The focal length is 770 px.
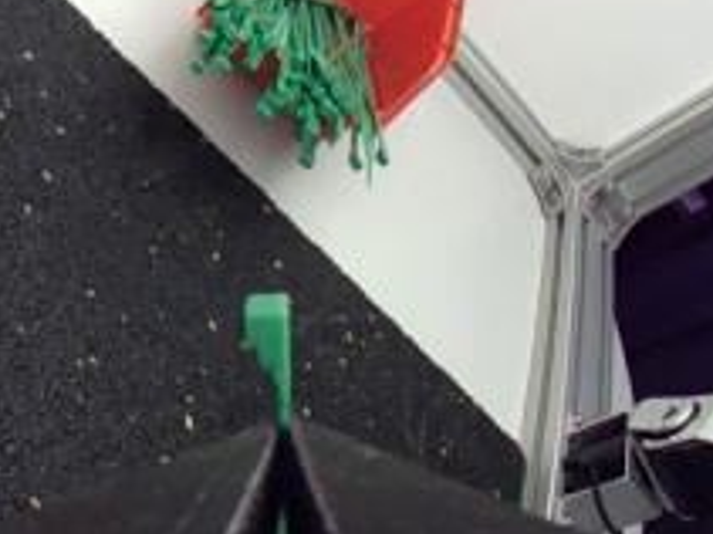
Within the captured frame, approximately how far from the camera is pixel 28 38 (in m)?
0.385

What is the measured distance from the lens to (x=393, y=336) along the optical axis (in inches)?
20.16

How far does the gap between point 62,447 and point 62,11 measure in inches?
10.10

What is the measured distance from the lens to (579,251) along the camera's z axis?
0.758 metres

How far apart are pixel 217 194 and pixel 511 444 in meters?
0.292

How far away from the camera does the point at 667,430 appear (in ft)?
1.545

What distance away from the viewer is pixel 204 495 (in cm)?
7.2

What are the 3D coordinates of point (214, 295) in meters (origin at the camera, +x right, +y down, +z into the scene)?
(-0.077, 0.016, 0.411)

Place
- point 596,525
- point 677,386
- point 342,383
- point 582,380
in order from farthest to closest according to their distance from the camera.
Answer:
1. point 677,386
2. point 582,380
3. point 596,525
4. point 342,383

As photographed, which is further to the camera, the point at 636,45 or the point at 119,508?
the point at 636,45

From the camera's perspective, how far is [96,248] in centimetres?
36.5

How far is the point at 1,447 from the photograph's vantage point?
0.287 meters

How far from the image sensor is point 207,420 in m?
0.373

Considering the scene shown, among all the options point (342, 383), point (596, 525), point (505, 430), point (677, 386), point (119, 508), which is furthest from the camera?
point (677, 386)

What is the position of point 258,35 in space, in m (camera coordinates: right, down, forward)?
(-0.051, -0.123, 0.390)

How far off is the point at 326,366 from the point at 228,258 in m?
0.087

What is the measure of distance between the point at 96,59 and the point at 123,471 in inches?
9.36

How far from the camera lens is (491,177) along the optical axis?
0.760 metres

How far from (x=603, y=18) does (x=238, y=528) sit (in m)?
0.773

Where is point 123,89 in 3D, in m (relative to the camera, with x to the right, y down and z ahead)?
(-0.135, -0.103, 0.423)

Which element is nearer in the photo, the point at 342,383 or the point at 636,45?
the point at 342,383

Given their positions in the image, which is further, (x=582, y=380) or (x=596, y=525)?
(x=582, y=380)

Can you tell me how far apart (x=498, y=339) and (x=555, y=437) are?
10.1 centimetres
